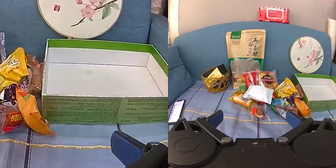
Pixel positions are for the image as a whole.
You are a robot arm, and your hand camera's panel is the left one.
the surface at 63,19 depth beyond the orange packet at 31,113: 16.3 cm
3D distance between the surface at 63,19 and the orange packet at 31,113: 25.9 cm
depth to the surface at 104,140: 33.5 cm
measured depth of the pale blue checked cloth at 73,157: 29.8 cm
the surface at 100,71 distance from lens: 50.0 cm
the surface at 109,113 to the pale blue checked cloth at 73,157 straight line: 9.9 cm
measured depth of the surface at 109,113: 34.6 cm
